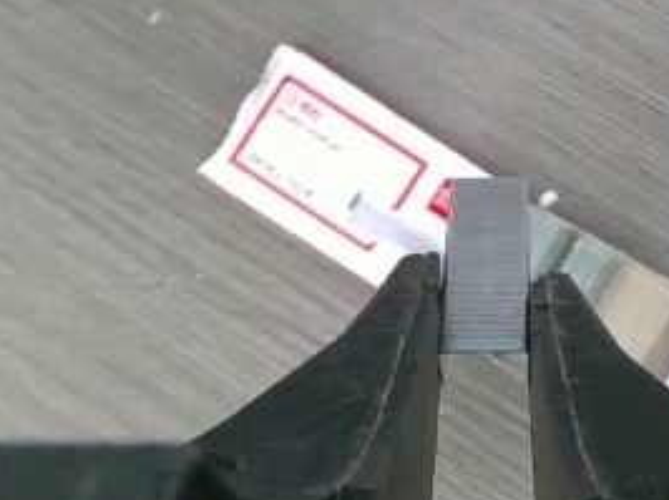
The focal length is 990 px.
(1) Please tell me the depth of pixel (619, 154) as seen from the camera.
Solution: The depth is 246 mm.
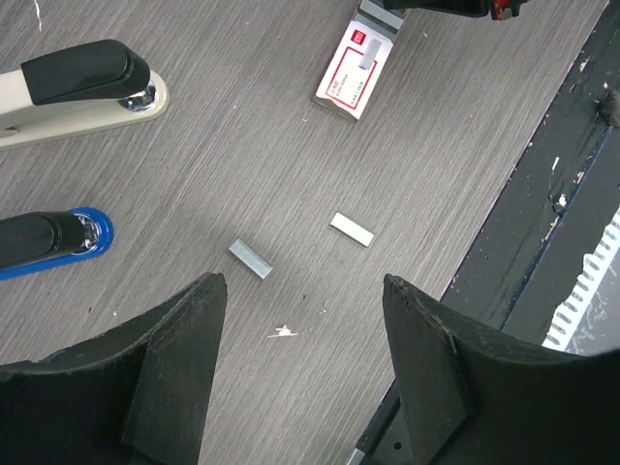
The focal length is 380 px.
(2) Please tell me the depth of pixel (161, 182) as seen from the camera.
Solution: The depth is 281 mm.
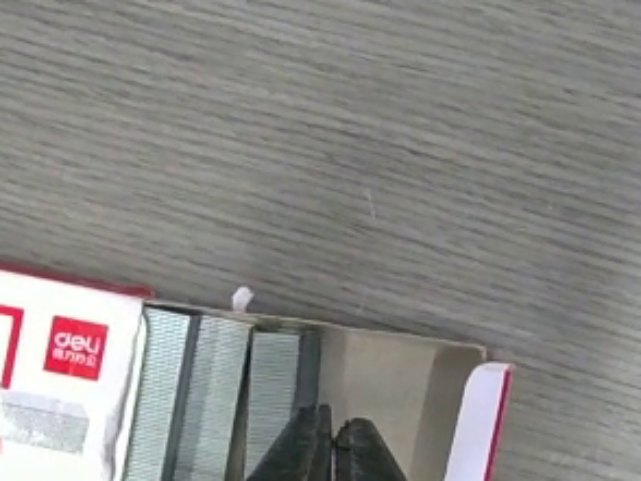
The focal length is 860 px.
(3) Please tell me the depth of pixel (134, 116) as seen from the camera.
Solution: The depth is 162 mm.
